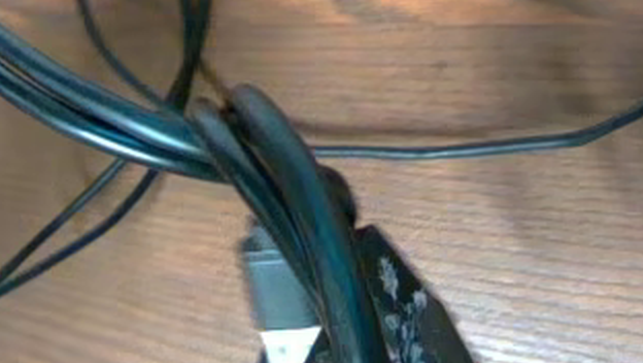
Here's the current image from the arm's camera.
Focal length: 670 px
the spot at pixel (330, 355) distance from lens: 0.079 meters
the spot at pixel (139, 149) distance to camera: 0.126 meters
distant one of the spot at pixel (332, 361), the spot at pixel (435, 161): The spot at pixel (435, 161)
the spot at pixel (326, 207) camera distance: 0.087 meters
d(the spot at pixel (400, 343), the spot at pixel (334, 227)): 0.016 meters
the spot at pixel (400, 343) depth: 0.084 meters
